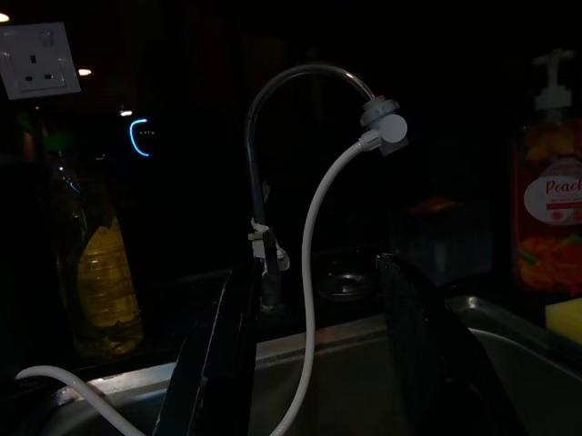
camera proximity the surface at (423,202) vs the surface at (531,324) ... The surface at (531,324).
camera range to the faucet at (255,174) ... 44 cm.
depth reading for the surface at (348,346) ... 43 cm.
